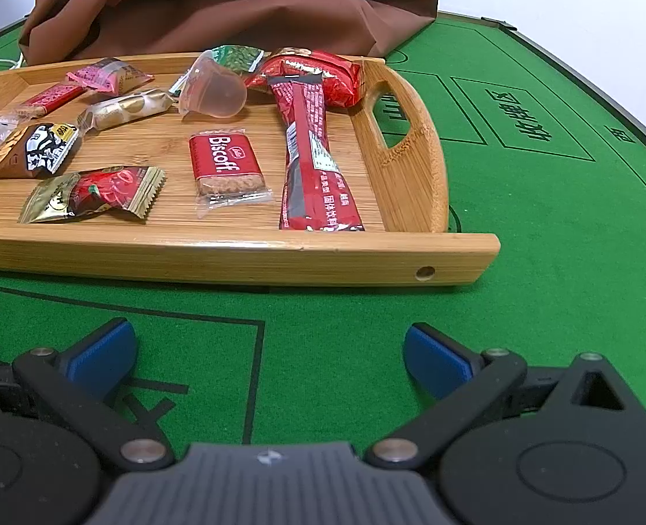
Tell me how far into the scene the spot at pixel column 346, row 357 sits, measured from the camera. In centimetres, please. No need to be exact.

Maybe 16 cm.

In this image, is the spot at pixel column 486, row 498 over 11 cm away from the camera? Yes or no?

No.

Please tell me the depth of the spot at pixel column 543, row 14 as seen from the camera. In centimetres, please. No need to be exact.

The spot at pixel column 543, row 14 sits about 72 cm away.

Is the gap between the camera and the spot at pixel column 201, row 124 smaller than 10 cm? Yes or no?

No.

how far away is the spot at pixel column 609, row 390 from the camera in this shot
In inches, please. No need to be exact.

Its depth is about 3 in.

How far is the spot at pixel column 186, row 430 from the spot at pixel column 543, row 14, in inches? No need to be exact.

About 38 in.

